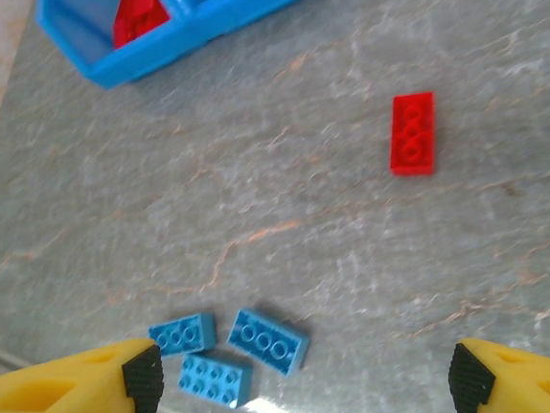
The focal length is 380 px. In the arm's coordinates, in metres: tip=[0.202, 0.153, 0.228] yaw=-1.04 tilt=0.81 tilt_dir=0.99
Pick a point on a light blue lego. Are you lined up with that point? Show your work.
Light blue lego: at (188, 334)
Spot straight below the gripper: (425, 324)
Error right in the picture: about -0.208 m
Error up in the picture: about -0.011 m
Picture right, in the arm's axes = (cos(yaw), sin(yaw)) = (cos(-1.04), sin(-1.04)) = (0.506, -0.862)
Picture up, in the arm's axes = (-sin(yaw), cos(yaw)) = (0.862, 0.506)
Move = error right * picture right + error up * picture up = -0.208 * (0.506, -0.862) + (-0.011) * (0.862, 0.506) = (-0.115, 0.174) m
Target = tip + move = (0.202, 0.153) + (-0.115, 0.174) = (0.087, 0.327) m
Length of the move = sqrt((-0.115)^2 + 0.174^2) = 0.209 m
Lined up (within 0.02 m)? 0.209 >= 0.02, so no
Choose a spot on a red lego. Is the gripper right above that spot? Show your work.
Red lego: at (413, 109)
Spot straight below the gripper: (425, 324)
Error right in the picture: about 0.008 m (measured in the arm's xy plane; from this camera angle, the point appears left of the landing spot)
Error up in the picture: about 0.167 m
Picture right, in the arm's axes = (cos(yaw), sin(yaw)) = (cos(-1.04), sin(-1.04)) = (0.506, -0.862)
Picture up, in the arm's axes = (-sin(yaw), cos(yaw)) = (0.862, 0.506)
Move = error right * picture right + error up * picture up = 0.008 * (0.506, -0.862) + 0.167 * (0.862, 0.506) = (0.148, 0.078) m
Target = tip + move = (0.202, 0.153) + (0.148, 0.078) = (0.350, 0.231) m
Length of the move = sqrt(0.148^2 + 0.078^2) = 0.167 m
Lined up (within 0.02 m)? 0.167 >= 0.02, so no
